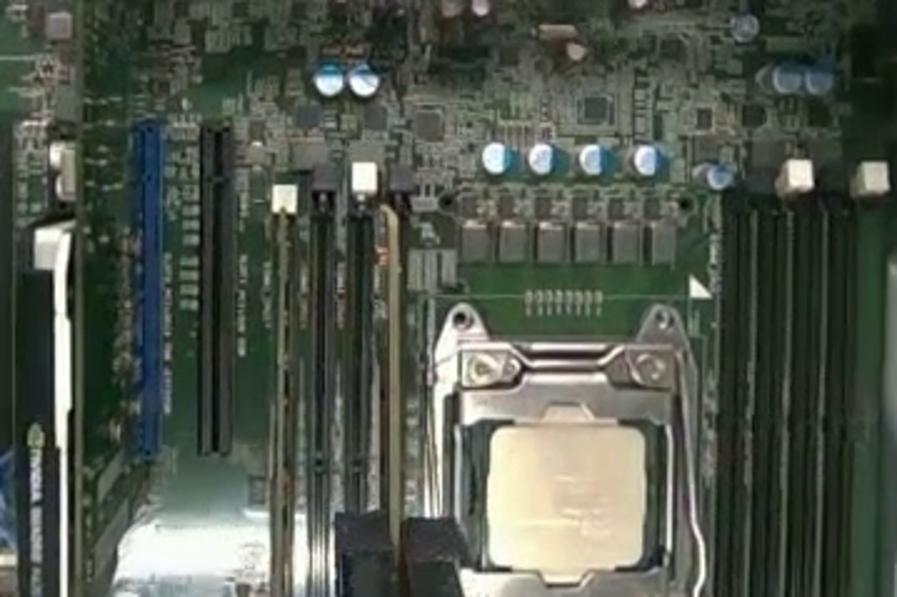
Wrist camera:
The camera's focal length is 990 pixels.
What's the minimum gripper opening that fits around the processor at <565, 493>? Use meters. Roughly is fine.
~0.04 meters.
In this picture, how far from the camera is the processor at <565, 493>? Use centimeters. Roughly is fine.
~27 centimeters.
